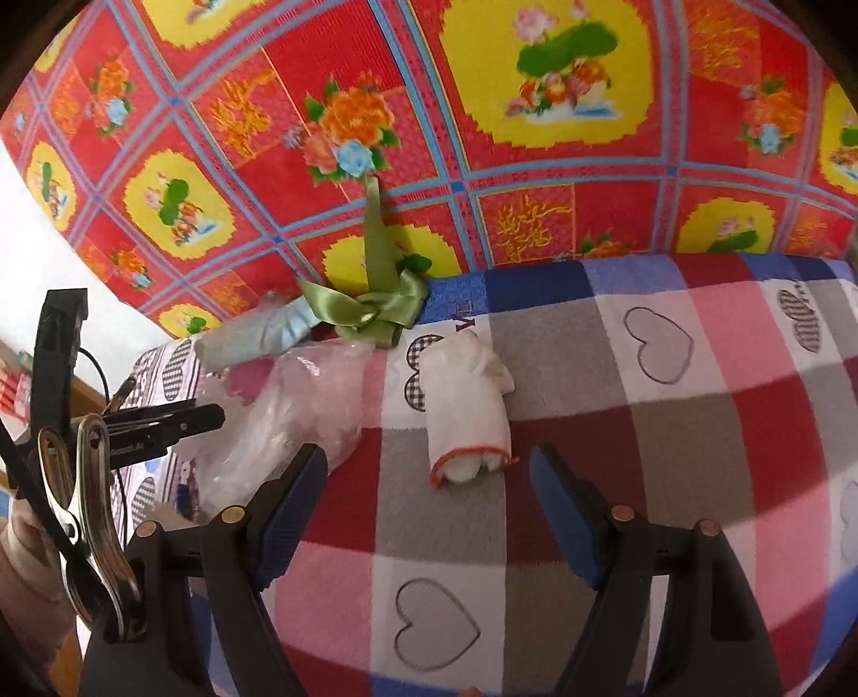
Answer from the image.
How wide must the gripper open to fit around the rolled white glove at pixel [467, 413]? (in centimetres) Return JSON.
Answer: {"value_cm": 4.1}
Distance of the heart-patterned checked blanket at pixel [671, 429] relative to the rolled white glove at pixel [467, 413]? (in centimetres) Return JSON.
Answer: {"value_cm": 11.6}
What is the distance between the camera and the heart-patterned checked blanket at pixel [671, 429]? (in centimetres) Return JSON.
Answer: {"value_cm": 14.3}
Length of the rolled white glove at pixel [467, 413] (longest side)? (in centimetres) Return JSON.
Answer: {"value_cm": 8.0}
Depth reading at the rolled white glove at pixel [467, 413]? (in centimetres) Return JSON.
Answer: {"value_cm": 16.2}
